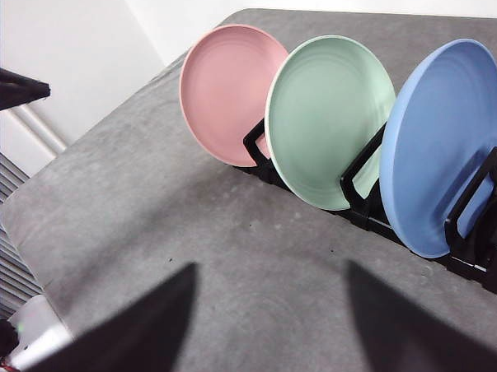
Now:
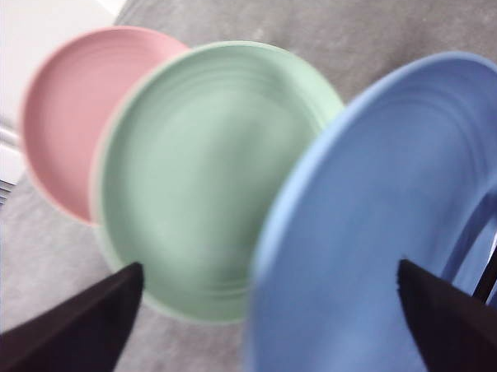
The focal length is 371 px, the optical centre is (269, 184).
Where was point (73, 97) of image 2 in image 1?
[208, 62]
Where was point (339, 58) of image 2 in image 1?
hidden
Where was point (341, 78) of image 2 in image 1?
hidden
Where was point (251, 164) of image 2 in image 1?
[333, 114]
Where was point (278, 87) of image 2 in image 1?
[358, 74]
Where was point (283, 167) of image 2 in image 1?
[348, 124]
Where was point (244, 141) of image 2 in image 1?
[332, 99]
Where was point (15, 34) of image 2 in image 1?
[71, 42]
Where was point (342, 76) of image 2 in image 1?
hidden
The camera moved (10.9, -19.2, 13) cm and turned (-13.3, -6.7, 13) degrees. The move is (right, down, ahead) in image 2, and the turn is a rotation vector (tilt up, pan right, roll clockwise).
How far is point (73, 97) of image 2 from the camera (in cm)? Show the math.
Same point in image 1: (208, 62)
Lens distortion: small
Corrected for the turn = (208, 62) rotated by (13.3, 6.7, -13) degrees = (209, -25)
Disparity in x = 209 − 73 = 136 px
Pixels from centre = 209 − 269 = -60 px
Depth = (focal length × move right − pixels from centre × move ahead) / disparity = (371 × 10.9 − (-60) × 13) / 136 = (4043.9 − (-780)) / 136 = 4823.9 / 136 = 35.5 cm
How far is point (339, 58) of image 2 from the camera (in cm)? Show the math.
Same point in image 1: hidden, so can't triangulate
Depth ≈ 39.4 cm
